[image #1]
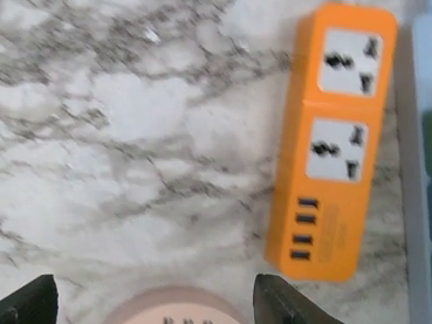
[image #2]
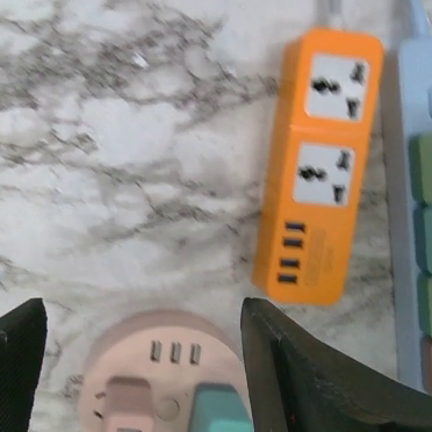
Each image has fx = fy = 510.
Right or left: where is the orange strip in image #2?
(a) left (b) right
(b) right
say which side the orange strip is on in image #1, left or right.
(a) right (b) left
(a) right
